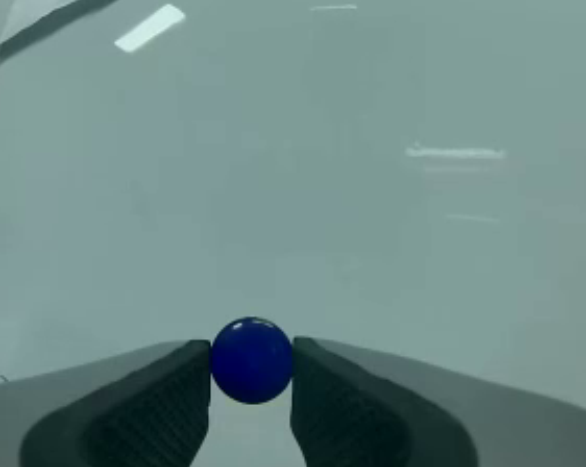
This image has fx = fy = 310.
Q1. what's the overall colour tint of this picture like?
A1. cool and greenish

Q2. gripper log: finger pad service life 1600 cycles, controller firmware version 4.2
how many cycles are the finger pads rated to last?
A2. the finger pads are rated for 1600 cycles.

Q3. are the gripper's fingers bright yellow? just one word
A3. no

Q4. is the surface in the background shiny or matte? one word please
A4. shiny

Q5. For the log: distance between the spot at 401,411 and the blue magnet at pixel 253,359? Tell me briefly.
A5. Around 0.051 m, point to point.

